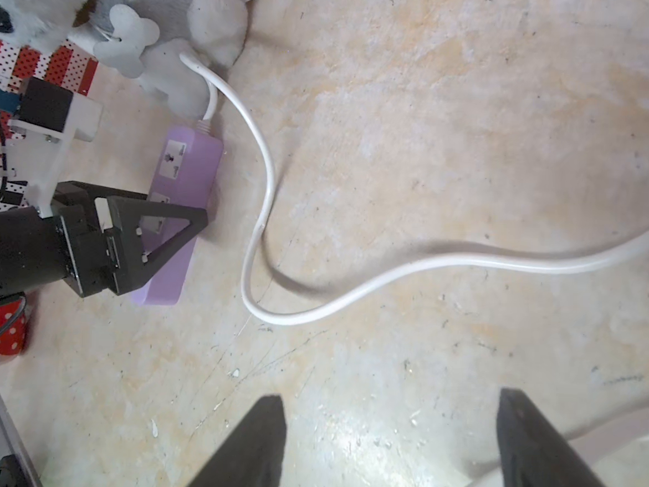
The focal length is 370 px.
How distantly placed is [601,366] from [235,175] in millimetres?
320

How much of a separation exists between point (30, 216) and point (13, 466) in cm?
39.1

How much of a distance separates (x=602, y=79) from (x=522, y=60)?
4.8 centimetres

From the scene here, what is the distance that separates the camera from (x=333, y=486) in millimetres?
256

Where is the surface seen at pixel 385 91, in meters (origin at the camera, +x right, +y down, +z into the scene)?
(0.047, -0.108, 0.271)

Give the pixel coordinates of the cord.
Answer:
[483, 262]

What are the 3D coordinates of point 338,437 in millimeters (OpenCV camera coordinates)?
(12, 119, 259)

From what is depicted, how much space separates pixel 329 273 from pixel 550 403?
0.526ft

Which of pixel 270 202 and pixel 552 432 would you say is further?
pixel 270 202

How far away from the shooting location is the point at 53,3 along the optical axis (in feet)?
0.95

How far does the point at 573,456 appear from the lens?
0.07 m

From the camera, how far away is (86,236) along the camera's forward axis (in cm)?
30.6

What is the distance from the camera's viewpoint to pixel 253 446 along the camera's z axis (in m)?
0.08

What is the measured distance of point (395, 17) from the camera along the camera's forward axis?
0.27 m

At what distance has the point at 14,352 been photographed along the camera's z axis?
0.59 meters

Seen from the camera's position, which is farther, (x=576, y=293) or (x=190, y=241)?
(x=190, y=241)

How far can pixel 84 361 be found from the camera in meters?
0.49

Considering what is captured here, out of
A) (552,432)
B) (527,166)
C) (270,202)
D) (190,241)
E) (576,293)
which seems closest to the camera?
(552,432)
